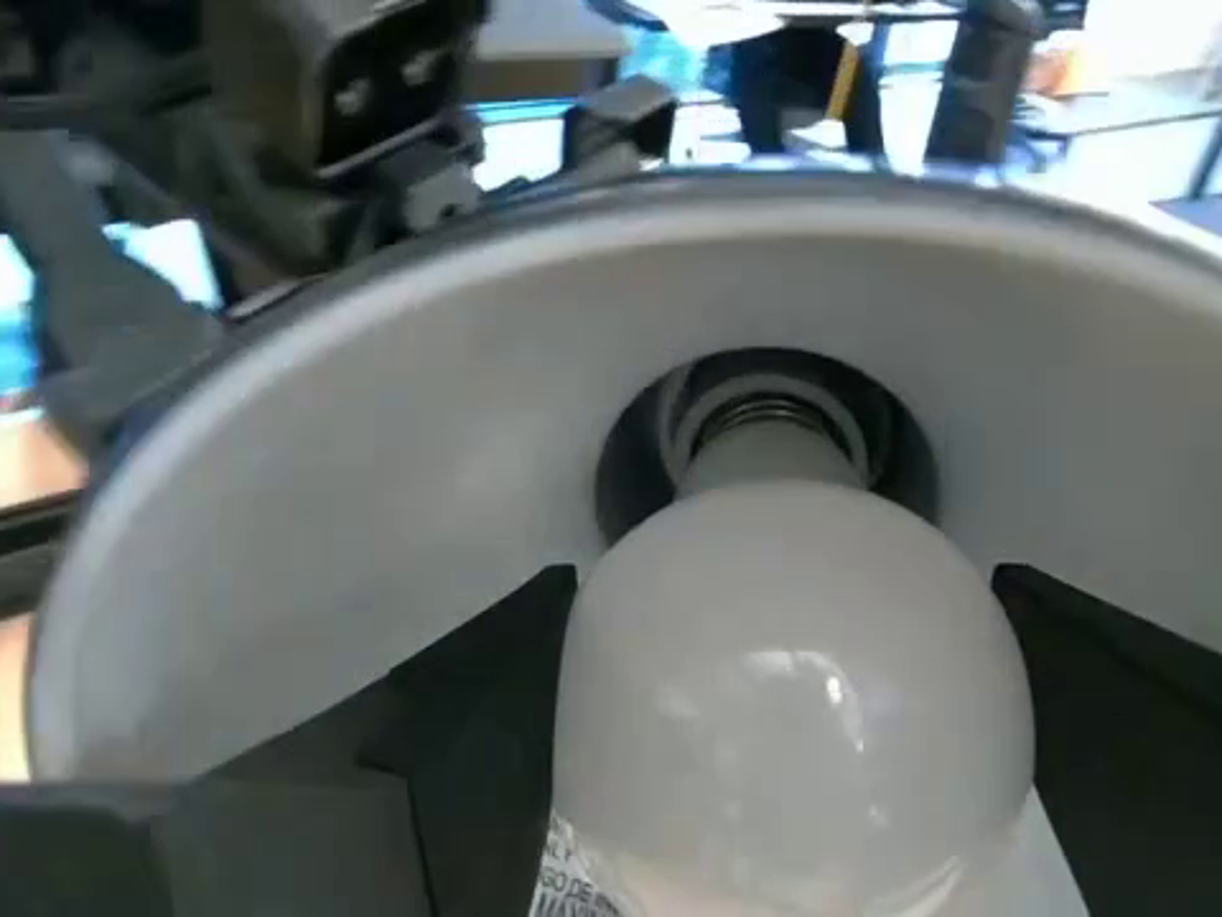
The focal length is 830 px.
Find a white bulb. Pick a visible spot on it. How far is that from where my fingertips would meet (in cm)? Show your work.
Where the fingertips would meet: pixel (795, 601), depth ≈ 10.9 cm
White bulb: pixel (793, 742), depth ≈ 7.8 cm
Forward = object depth − fingertip depth = 7.8 − 10.9 = -3.1 cm
Right of the fingertips ≈ -0.3 cm
Down from the fingertips ≈ 0.8 cm
Total distance = √(forward² + right² + down²) = √((-3.1)² + (-0.3)² + 0.8²) = 3.2 cm
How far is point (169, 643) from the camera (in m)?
0.08
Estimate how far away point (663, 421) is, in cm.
12.8
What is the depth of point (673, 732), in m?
0.08
